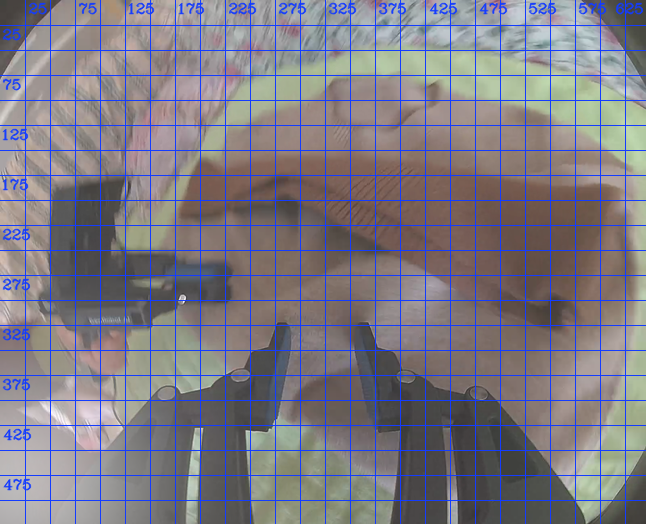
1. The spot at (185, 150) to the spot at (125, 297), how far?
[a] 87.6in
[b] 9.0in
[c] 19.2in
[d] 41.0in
c
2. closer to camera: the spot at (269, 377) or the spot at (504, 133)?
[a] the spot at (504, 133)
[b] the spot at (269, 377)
b
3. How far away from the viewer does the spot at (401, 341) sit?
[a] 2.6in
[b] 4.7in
b
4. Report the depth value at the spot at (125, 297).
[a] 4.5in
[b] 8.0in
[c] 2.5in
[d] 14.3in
a
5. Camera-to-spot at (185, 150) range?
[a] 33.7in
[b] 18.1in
b
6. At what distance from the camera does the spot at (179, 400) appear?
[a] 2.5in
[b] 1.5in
a
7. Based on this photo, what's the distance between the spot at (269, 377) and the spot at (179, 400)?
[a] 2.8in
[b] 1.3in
b
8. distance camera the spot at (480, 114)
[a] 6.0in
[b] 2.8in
a
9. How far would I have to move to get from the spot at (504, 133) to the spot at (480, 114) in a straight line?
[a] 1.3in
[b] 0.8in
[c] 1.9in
a
